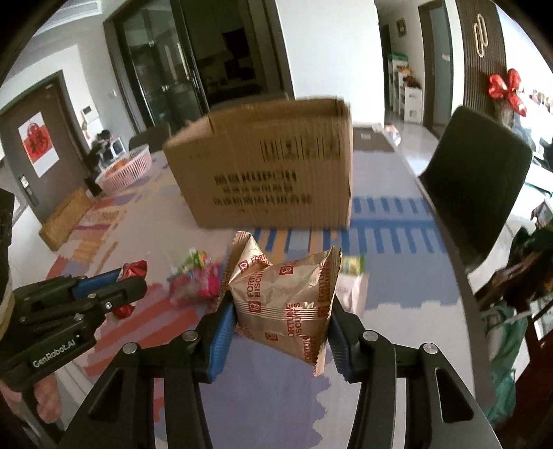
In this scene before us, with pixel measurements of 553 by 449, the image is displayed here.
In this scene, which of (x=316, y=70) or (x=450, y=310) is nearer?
(x=450, y=310)

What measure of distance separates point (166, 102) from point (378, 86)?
173.2 centimetres

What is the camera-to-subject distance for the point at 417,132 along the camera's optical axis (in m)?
2.308

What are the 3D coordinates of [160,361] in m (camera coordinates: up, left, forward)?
(-0.046, 0.045, 0.061)

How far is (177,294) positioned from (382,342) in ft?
0.769

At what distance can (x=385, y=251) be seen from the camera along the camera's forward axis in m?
0.244

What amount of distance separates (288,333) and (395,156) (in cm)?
46.6

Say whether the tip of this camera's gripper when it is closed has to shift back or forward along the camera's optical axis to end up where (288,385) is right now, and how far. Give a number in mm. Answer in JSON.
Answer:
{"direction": "forward", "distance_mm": 32}

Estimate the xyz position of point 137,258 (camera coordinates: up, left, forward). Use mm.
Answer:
(-37, 254, 318)

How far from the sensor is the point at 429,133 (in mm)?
2285

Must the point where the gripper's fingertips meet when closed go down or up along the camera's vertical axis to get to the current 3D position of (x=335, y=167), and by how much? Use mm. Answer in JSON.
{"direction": "up", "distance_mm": 110}

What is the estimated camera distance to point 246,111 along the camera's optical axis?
307 mm

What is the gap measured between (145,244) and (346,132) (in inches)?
14.62

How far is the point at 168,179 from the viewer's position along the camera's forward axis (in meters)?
0.524

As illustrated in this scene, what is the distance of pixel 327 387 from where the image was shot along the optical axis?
0.504 ft

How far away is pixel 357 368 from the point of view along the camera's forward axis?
61 mm

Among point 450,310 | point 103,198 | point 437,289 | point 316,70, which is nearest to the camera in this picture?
point 450,310

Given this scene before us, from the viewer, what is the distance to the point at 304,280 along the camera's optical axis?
9.4 cm

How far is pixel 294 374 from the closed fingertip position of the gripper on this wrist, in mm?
99

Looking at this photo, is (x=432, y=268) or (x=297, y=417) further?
(x=432, y=268)

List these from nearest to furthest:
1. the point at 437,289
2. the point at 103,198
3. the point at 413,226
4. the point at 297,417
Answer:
the point at 297,417
the point at 437,289
the point at 413,226
the point at 103,198

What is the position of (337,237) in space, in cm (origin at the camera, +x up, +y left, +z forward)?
(0.0, -7.6, 27.5)

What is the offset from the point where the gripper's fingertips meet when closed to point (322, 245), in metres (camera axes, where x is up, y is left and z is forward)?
(0.026, -0.054, 0.141)

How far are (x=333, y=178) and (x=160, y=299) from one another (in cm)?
26.9

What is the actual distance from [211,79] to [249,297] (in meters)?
3.927

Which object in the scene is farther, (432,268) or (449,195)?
(449,195)

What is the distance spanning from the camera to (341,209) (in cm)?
25.0
